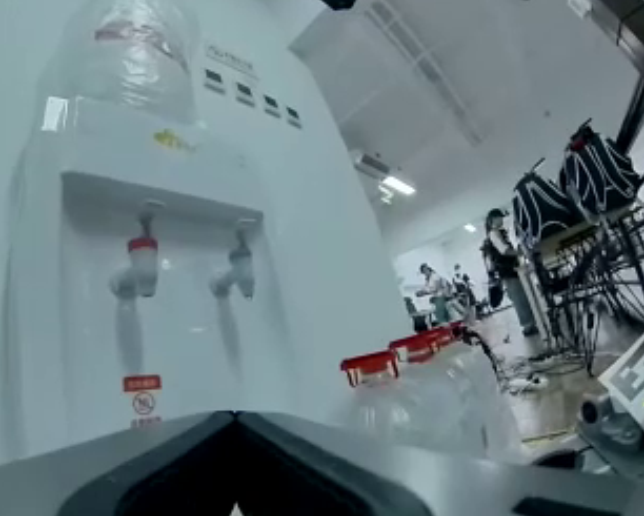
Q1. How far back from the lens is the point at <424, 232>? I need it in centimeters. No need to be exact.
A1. Approx. 698 cm.

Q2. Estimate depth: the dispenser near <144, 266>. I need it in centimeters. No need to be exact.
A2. Approx. 22 cm.

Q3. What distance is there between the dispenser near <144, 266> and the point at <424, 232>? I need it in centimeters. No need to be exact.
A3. Approx. 717 cm.

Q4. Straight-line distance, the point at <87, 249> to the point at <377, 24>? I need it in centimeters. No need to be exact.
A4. Approx. 401 cm.

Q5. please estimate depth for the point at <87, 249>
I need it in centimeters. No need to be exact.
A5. Approx. 22 cm.

